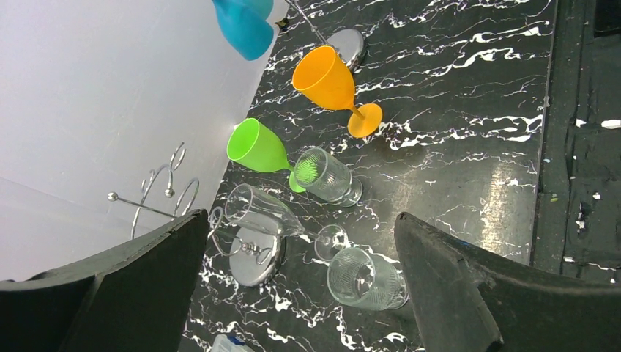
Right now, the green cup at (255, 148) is 39.1 centimetres from the gripper tips.
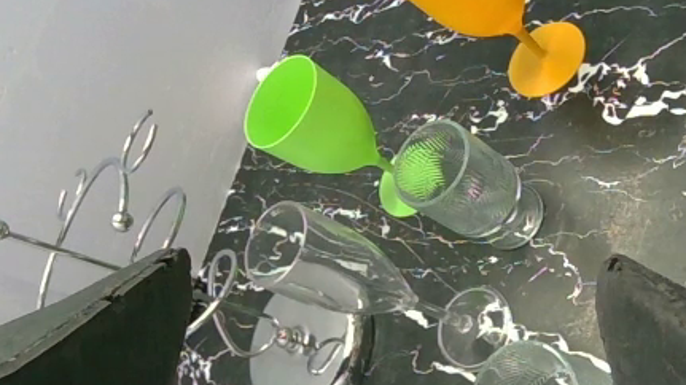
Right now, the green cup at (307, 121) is 38.4 centimetres from the gripper tips.
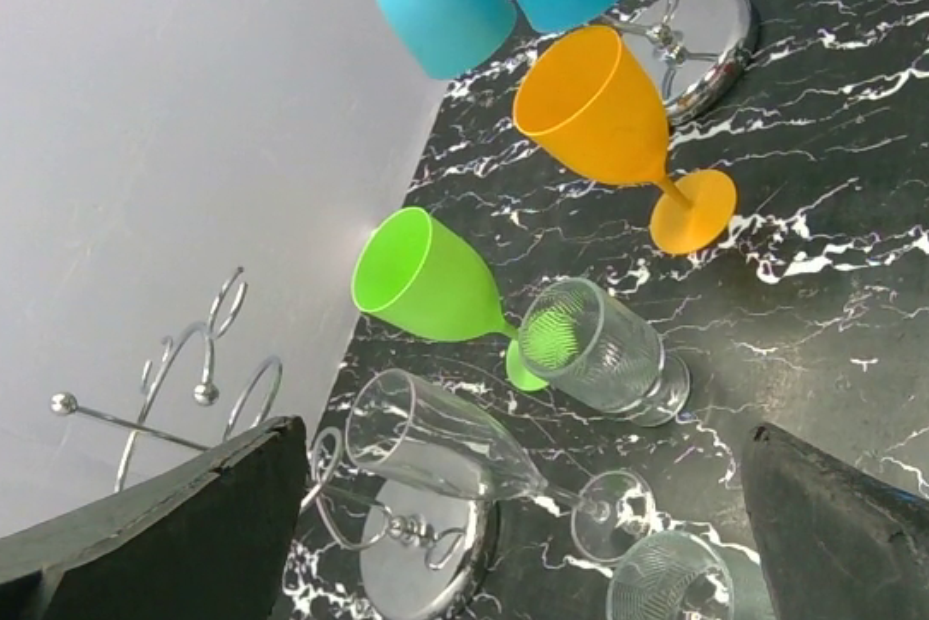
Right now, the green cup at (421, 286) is 35.8 centimetres from the gripper tips.
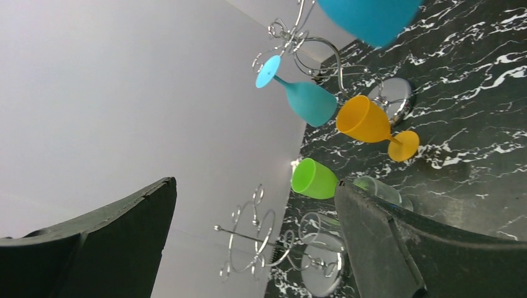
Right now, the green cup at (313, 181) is 43.8 centimetres from the gripper tips.
